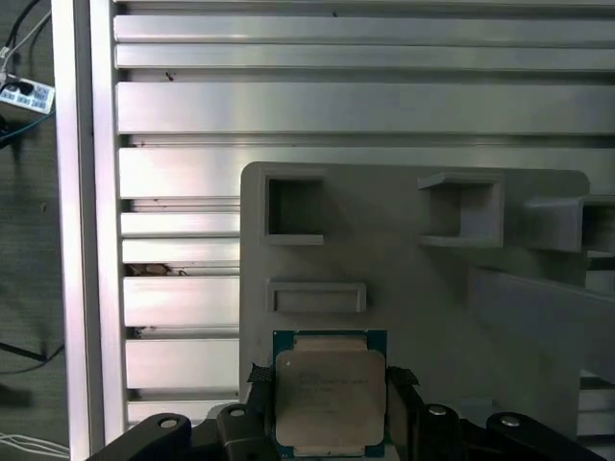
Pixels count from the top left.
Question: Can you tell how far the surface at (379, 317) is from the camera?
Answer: About 23.4cm.

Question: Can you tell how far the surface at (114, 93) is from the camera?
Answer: About 23.0cm.

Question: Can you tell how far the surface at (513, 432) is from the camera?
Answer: About 10.0cm.

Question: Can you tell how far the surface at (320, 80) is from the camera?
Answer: About 23.4cm.

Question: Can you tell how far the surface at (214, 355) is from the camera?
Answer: About 23.8cm.

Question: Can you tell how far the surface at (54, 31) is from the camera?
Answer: About 22.5cm.

